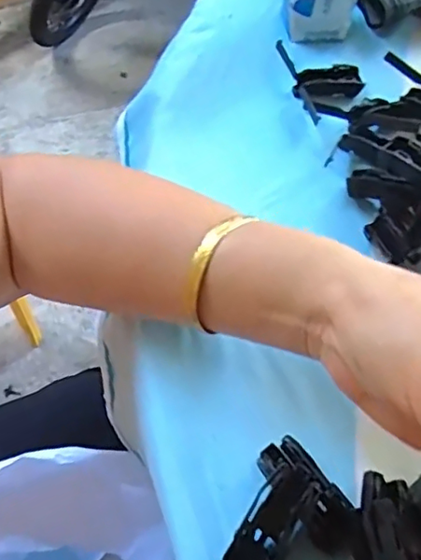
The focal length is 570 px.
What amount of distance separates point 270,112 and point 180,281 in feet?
0.604

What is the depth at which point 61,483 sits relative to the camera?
406 millimetres

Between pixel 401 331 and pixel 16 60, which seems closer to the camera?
pixel 401 331

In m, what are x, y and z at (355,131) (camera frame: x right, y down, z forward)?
(0.092, -0.095, 0.358)

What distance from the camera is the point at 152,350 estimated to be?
11.32 inches

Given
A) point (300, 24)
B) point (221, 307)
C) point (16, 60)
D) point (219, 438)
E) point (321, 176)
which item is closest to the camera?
point (221, 307)

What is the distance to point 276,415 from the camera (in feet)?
0.896

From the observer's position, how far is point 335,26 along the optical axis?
1.366 feet

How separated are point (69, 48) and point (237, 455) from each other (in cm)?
172.6

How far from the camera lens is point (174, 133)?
1.232 ft

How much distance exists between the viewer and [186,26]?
429 millimetres

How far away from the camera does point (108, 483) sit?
16.53 inches

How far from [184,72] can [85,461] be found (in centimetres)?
27.7

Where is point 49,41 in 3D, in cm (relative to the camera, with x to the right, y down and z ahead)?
(-47.8, -70.5, 163.4)

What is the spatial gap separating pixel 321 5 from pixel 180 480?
0.327 meters

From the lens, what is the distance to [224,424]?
0.906 ft

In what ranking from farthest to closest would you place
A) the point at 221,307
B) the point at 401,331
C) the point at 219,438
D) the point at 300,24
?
the point at 300,24 > the point at 219,438 > the point at 221,307 > the point at 401,331

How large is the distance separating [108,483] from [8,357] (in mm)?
783

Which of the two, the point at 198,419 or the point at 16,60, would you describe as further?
the point at 16,60

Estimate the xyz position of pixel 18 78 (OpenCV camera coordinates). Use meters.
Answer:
(-0.547, -0.572, 1.578)

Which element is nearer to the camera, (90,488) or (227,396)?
(227,396)

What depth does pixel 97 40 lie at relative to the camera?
173.4 cm

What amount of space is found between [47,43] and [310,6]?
4.720 ft
